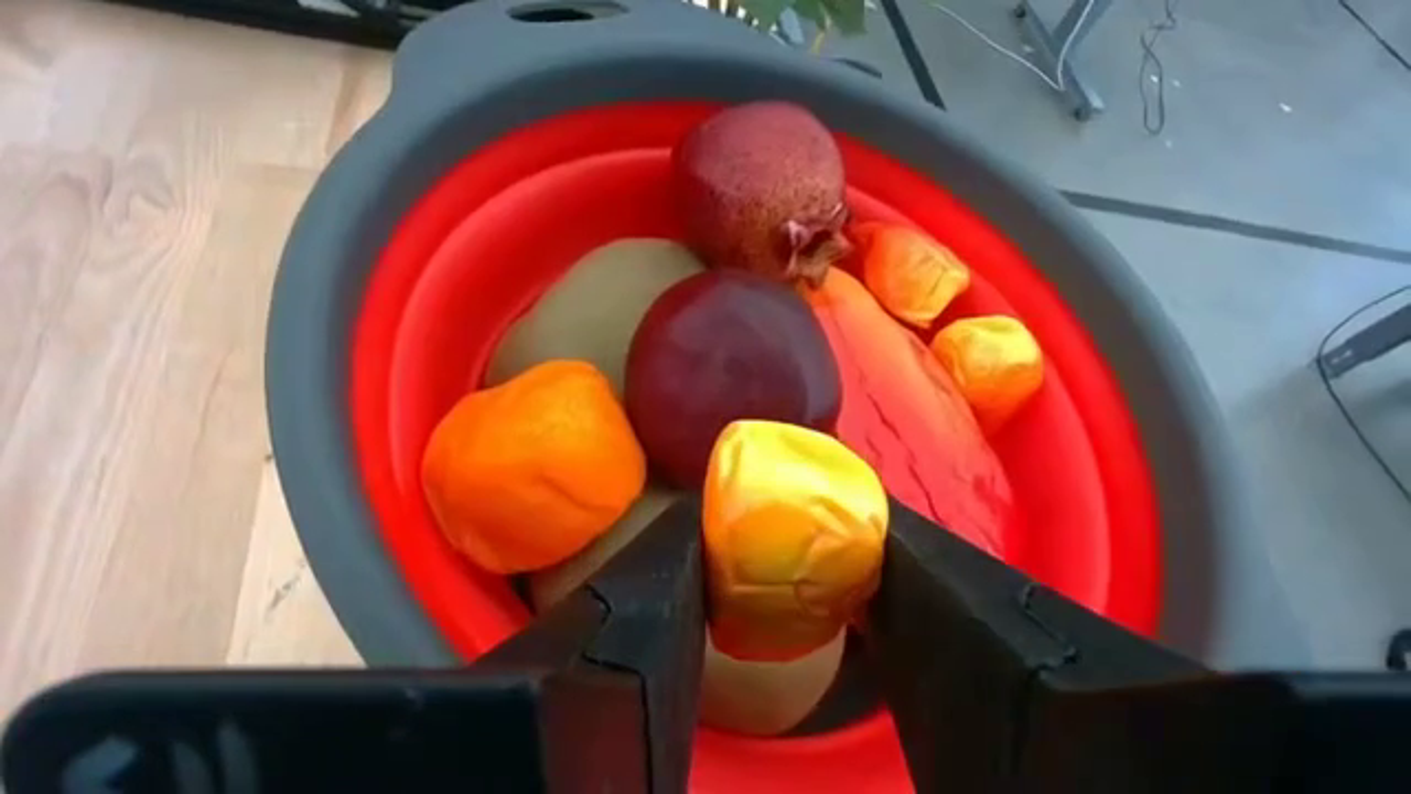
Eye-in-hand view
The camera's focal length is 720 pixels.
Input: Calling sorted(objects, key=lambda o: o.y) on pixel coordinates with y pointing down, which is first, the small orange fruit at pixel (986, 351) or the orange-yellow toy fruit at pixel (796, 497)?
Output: the small orange fruit
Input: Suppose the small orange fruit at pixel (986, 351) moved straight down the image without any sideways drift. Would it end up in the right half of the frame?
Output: yes
